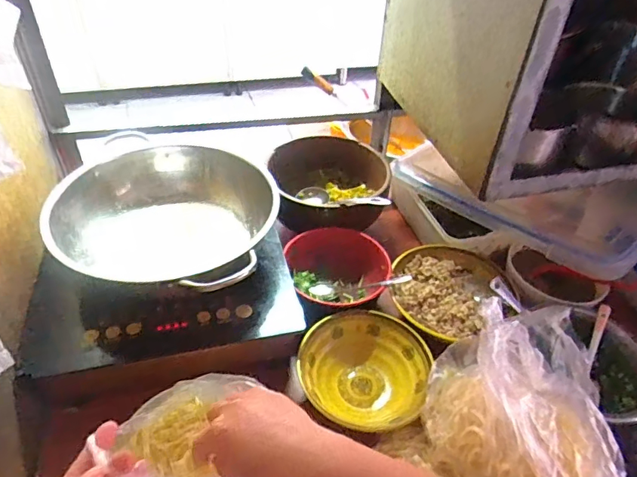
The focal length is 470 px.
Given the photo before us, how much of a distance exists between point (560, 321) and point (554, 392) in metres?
0.095

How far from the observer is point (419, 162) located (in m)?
0.857

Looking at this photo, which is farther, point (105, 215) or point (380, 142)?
point (380, 142)

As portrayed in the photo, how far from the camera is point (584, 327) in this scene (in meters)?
0.641

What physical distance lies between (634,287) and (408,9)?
20.98 inches

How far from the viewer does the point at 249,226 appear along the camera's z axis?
0.709 metres

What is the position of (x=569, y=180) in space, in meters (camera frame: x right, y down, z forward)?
(0.319, -0.074, 0.593)

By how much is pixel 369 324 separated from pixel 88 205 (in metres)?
0.428

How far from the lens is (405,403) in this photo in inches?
22.99

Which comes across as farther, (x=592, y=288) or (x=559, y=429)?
(x=592, y=288)

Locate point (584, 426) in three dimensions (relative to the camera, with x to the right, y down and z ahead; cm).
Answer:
(26.5, 18.8, 46.4)

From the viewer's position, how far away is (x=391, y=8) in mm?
755

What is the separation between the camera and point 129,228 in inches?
27.10

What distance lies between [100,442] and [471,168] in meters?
0.484

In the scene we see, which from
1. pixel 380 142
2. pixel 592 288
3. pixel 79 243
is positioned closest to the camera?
pixel 79 243

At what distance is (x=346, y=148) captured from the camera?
88.2 centimetres

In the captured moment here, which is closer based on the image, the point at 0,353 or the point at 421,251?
the point at 0,353

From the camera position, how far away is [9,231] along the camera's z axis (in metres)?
0.567

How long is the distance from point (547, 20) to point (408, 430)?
45.6cm

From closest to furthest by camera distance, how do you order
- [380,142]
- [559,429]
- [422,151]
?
[559,429]
[422,151]
[380,142]

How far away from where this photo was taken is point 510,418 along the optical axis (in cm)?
43.4

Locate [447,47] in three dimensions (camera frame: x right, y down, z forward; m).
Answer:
(0.168, -0.249, 0.606)

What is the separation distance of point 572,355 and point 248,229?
0.457 meters
